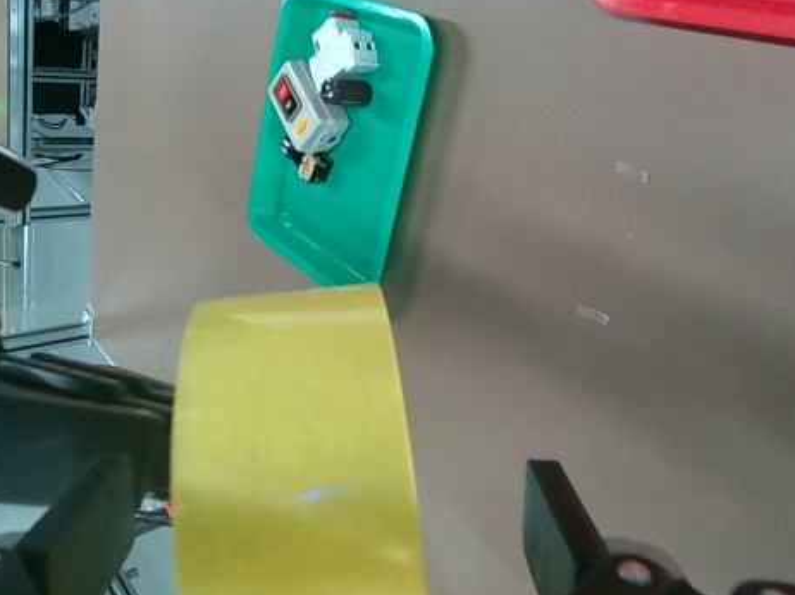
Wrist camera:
Input: What move in the gripper's own frame would carry the fingertips to the roll at (298,461)? [cm]
Output: left: 0.6 centimeters / up: 1.6 centimeters / back: 2.7 centimeters
